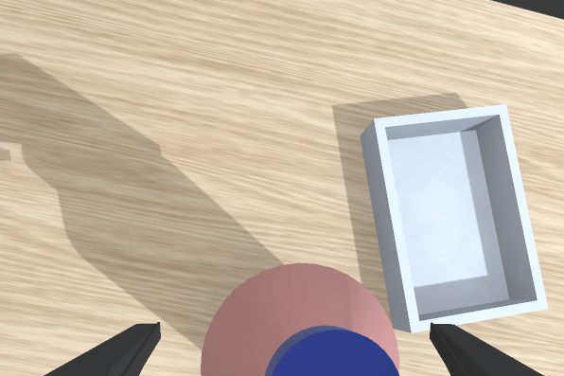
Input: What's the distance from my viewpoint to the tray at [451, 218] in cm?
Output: 29.8
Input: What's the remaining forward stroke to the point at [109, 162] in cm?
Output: 16.0
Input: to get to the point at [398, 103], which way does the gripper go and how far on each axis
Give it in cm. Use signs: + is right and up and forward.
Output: [6.5, 6.4, 19.4]
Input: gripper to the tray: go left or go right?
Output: right
